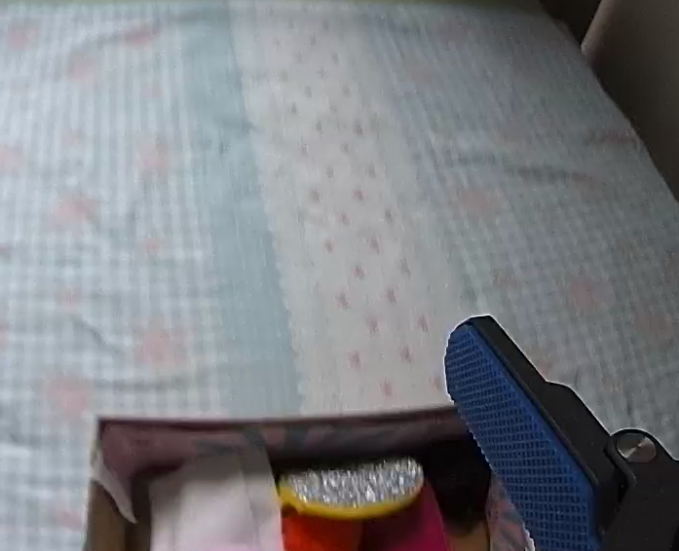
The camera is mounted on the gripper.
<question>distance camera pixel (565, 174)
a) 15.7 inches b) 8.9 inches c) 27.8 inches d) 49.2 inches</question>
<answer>c</answer>
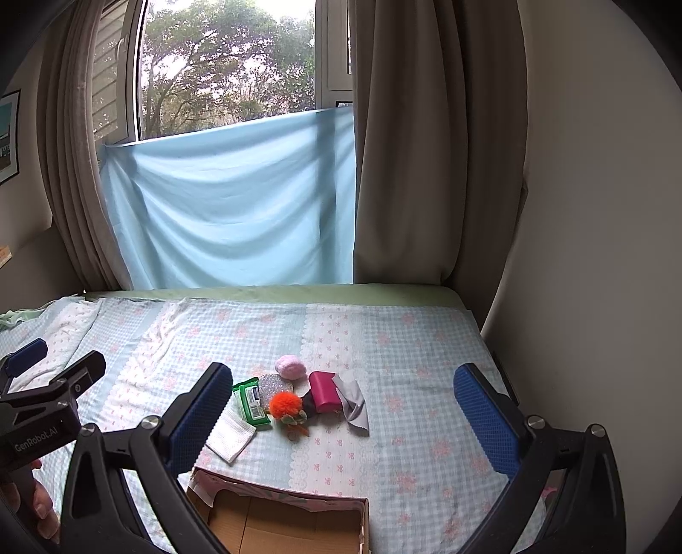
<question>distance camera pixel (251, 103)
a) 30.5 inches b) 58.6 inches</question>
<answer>a</answer>
